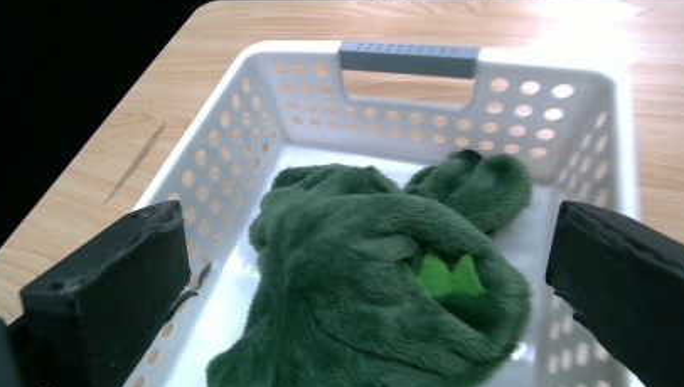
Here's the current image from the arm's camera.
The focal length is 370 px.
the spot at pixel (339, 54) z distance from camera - 0.217 metres
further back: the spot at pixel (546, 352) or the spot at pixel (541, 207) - The spot at pixel (541, 207)
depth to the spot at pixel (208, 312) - 0.229 metres
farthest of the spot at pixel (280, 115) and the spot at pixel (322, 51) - The spot at pixel (280, 115)
